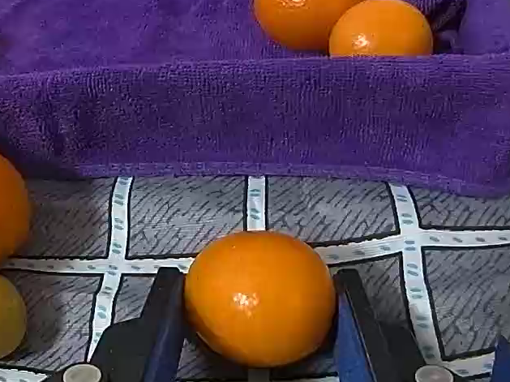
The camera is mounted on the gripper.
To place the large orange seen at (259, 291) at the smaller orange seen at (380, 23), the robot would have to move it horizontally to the right in the image.
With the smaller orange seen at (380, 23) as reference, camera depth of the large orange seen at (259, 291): closer.
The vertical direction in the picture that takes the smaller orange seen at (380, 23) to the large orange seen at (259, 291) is down.
